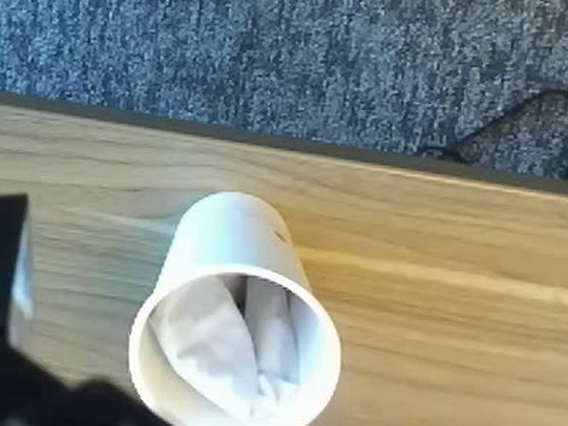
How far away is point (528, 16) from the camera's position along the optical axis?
124.0cm

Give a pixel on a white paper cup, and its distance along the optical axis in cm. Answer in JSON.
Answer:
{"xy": [238, 335], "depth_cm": 48.2}

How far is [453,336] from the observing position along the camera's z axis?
57.2cm

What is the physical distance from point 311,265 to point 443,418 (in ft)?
0.379

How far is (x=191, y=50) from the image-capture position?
4.077 feet

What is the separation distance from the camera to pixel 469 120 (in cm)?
128.3

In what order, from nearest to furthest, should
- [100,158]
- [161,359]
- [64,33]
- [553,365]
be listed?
1. [161,359]
2. [100,158]
3. [553,365]
4. [64,33]

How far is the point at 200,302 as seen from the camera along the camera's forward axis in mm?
473

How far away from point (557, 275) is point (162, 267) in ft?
0.660

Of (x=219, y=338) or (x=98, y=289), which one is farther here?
(x=98, y=289)

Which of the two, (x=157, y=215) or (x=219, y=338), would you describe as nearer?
(x=219, y=338)

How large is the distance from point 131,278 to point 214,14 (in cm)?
72.1

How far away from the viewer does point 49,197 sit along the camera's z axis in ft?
1.762

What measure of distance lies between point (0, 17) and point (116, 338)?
2.487 ft

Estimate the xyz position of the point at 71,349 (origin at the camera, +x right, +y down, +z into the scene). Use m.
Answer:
(-0.118, 0.076, 0.577)

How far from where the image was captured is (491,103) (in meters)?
1.276

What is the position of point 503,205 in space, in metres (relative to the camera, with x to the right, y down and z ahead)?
(0.107, -0.005, 0.541)

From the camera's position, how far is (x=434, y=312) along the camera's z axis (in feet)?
1.857
